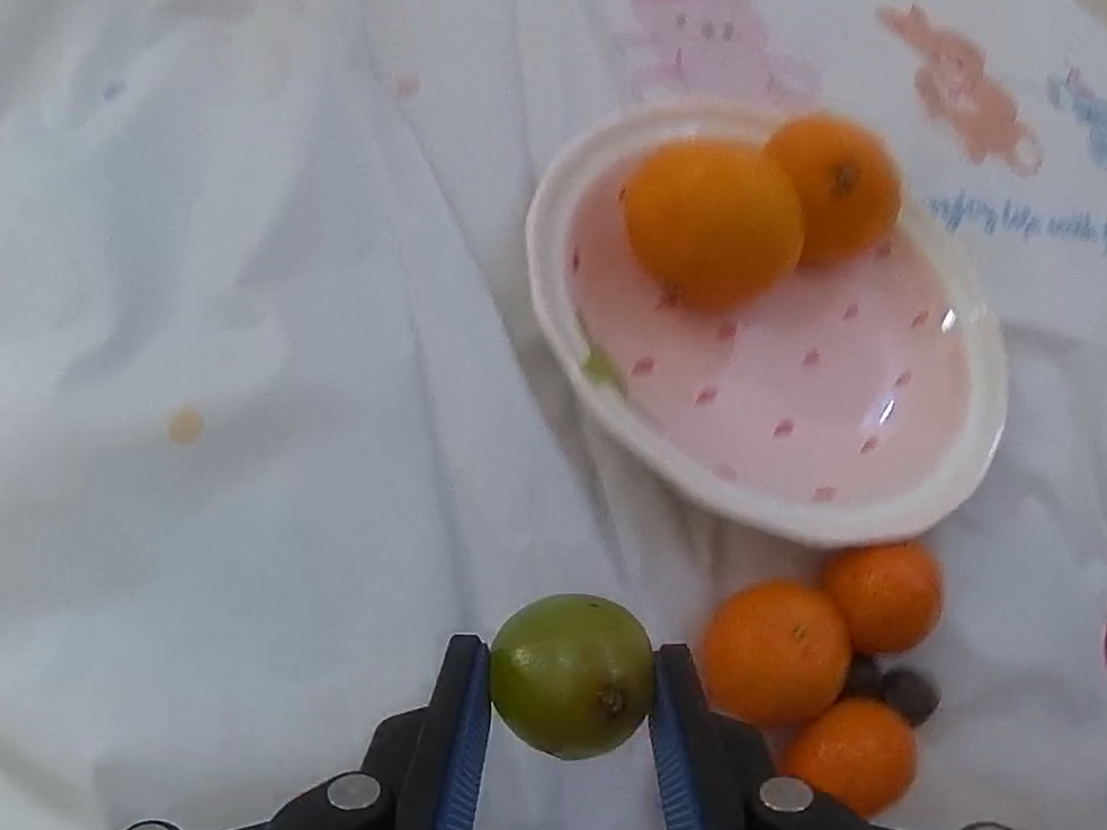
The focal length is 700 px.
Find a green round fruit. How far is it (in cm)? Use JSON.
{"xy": [571, 681], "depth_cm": 11.1}
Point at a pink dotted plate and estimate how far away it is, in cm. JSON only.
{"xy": [833, 412], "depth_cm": 25.1}
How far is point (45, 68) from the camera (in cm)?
20.1
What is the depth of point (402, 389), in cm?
20.4
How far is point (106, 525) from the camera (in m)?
0.167
